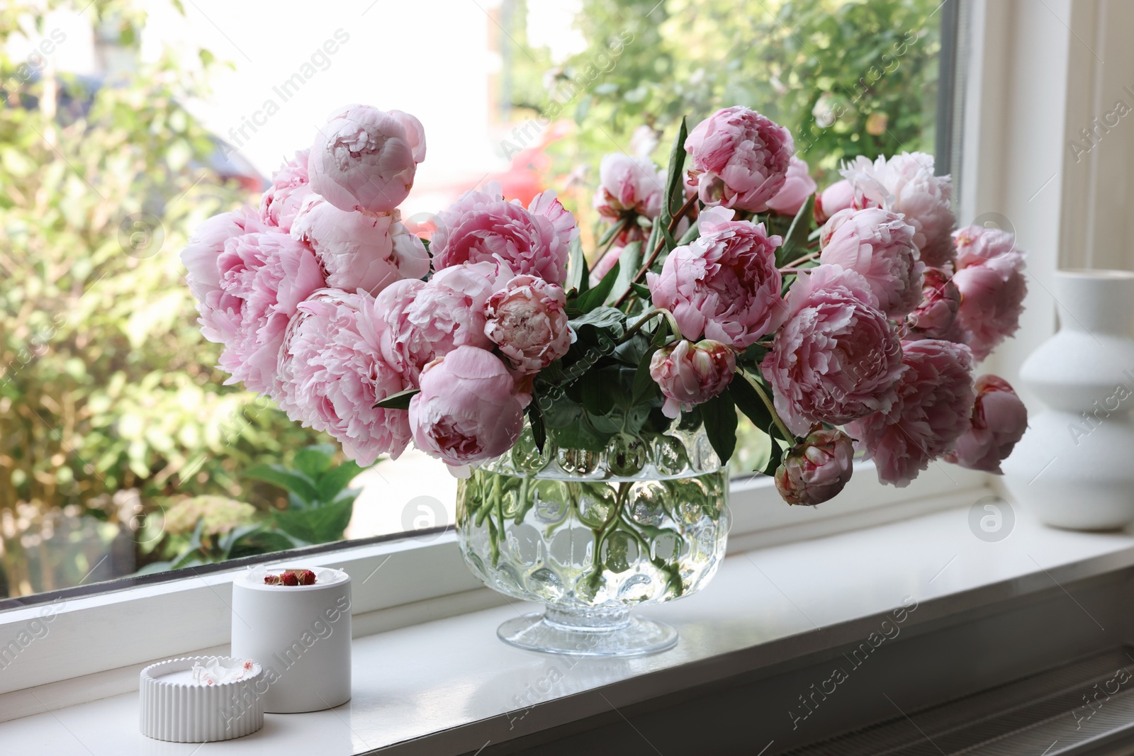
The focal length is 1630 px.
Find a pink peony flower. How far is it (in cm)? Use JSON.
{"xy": [343, 375], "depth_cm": 102.8}
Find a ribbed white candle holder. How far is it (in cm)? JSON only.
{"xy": [198, 704], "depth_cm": 113.1}
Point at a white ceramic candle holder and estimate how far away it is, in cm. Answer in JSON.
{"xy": [296, 637], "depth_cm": 116.8}
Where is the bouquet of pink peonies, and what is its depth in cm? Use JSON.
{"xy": [629, 321], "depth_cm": 111.6}
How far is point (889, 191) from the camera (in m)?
1.19
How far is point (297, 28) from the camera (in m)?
1.39
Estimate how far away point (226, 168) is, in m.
1.46
